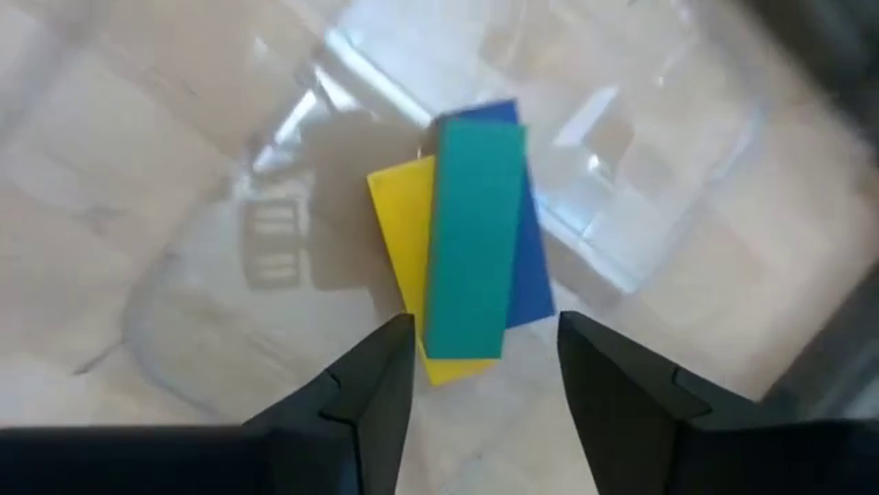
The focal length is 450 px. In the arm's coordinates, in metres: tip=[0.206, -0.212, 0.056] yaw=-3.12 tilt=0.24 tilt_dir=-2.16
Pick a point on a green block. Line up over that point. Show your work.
Green block: pixel (481, 150)
Where the gripper would land: (461, 290)
Error right in the image ≈ 0.006 m
Error up in the image ≈ 0.044 m
Image right, in the arm's axes = (cos(yaw), sin(yaw)) = (cos(-3.12), sin(-3.12)) = (-1.000, -0.022)
Image up, in the arm's axes = (-sin(yaw), cos(yaw)) = (0.022, -1.000)
Move = error right × image right + error up × image up = 0.006 × (-1.000, -0.022) + 0.044 × (0.022, -1.000) = (-0.005, -0.044) m
New position = tip + move = (0.206, -0.212) + (-0.005, -0.044) = (0.201, -0.256) m
Distance to move = √((-0.005)² + (-0.044)²) = 0.044 m
Already lined up (within 0.02 m)? 0.044 ≥ 0.02, so no
